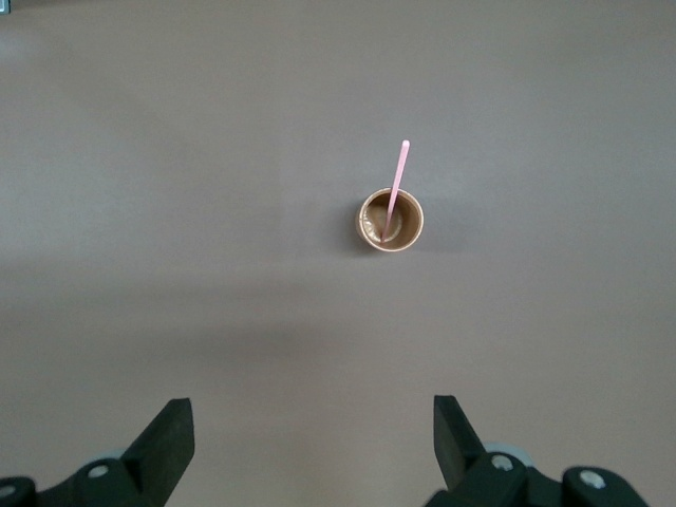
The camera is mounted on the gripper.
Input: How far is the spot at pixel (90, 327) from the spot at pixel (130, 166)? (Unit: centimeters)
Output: 27.1 cm
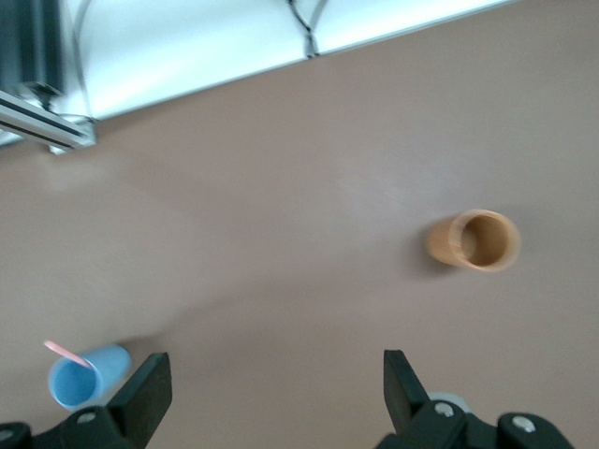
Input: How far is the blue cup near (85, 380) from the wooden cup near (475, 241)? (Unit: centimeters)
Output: 66.2 cm
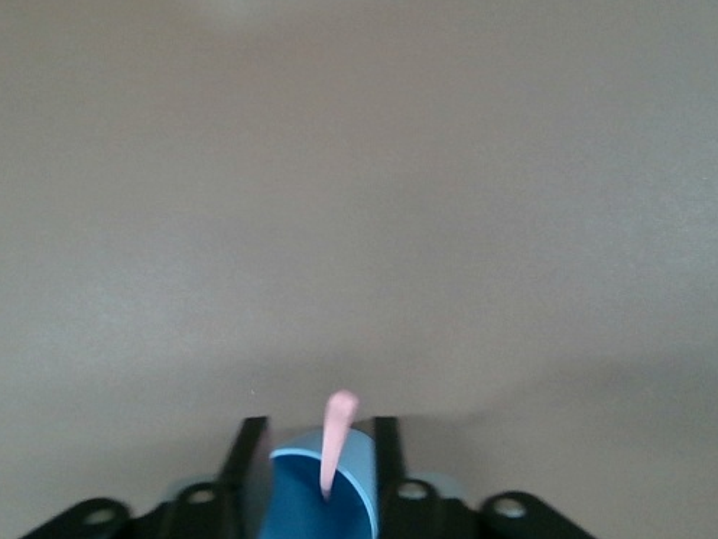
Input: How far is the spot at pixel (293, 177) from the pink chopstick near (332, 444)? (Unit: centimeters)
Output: 20.3 cm
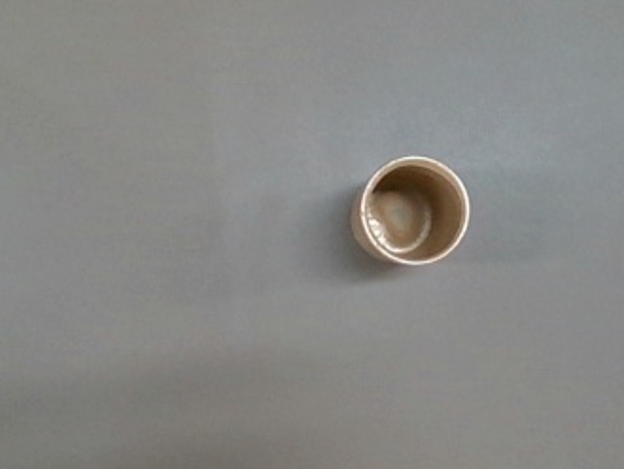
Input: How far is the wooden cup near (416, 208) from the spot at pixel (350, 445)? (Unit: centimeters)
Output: 22.7 cm
